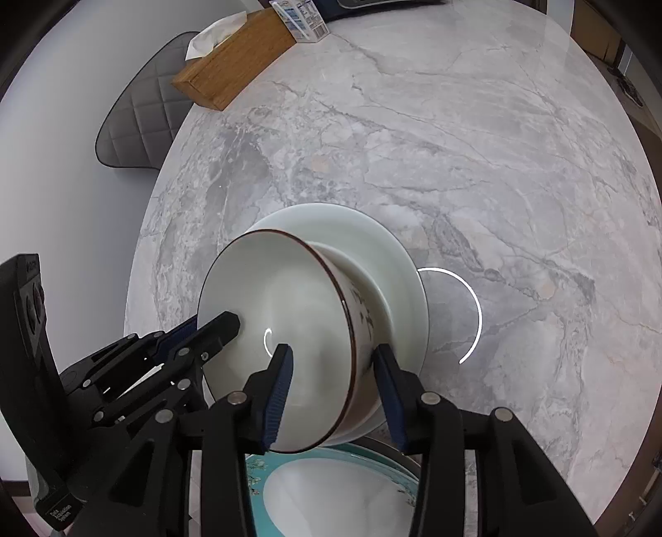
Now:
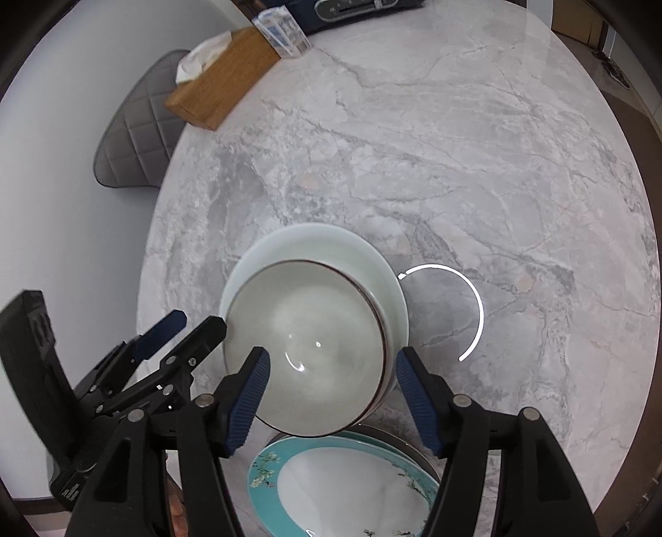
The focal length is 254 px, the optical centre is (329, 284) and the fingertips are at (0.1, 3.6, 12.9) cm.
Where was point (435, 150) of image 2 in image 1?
[457, 141]
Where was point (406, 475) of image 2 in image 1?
[407, 492]
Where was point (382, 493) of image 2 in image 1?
[366, 504]
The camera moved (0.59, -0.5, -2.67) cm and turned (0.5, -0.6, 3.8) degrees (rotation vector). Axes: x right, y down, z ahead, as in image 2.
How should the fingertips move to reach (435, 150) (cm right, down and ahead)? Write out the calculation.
In image 1: (457, 141)
Lens distortion: too large to triangulate
Depth ≈ 21.8 cm
Right of the camera ≈ 10.8 cm
Down from the camera ≈ -13.8 cm
Offset = (right, down, depth) - fingertips = (10.8, -13.8, 21.8) - (0.1, 3.6, 12.9) = (10.7, -17.4, 8.9) cm
Between the fingers? no
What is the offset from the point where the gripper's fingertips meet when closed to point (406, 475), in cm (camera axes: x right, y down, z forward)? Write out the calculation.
In image 1: (407, 492)
Lens distortion: too large to triangulate
Depth ≈ 17.6 cm
Right of the camera ≈ 7.1 cm
Down from the camera ≈ 17.5 cm
Offset = (right, down, depth) - fingertips = (7.1, 17.5, 17.6) - (0.1, 3.6, 12.9) = (7.0, 13.9, 4.7) cm
Between the fingers? no
